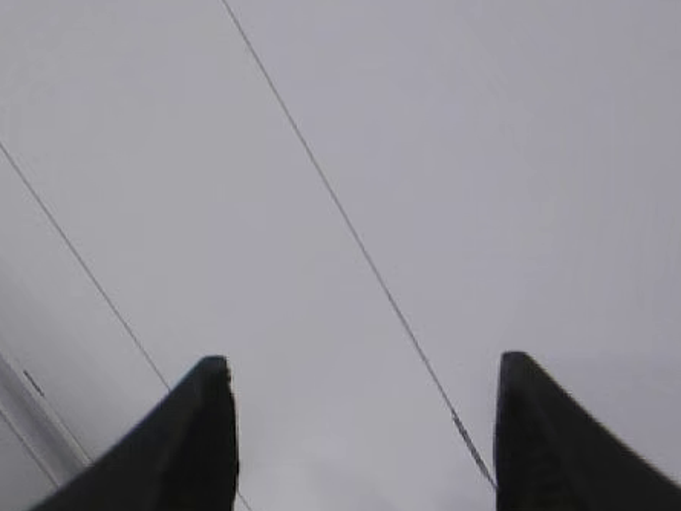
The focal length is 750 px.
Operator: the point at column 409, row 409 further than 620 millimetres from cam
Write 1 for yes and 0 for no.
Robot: 0
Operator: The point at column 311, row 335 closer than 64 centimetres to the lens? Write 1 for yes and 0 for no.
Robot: 1
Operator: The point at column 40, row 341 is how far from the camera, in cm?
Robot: 85.3 centimetres
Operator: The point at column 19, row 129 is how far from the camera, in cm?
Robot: 56.0 centimetres
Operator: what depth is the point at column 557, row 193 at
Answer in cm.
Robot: 28.2 centimetres
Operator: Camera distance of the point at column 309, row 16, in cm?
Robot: 31.1 centimetres
